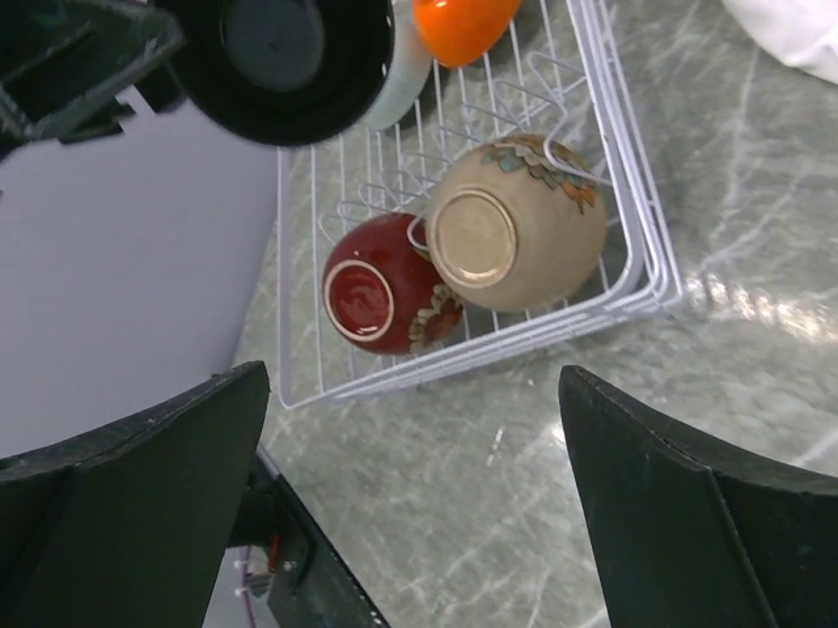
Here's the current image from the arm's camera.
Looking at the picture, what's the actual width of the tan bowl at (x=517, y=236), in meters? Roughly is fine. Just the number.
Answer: 0.11
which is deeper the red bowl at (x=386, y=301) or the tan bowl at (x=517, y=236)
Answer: red bowl
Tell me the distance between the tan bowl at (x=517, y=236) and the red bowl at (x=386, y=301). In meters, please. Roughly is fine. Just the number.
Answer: 0.12
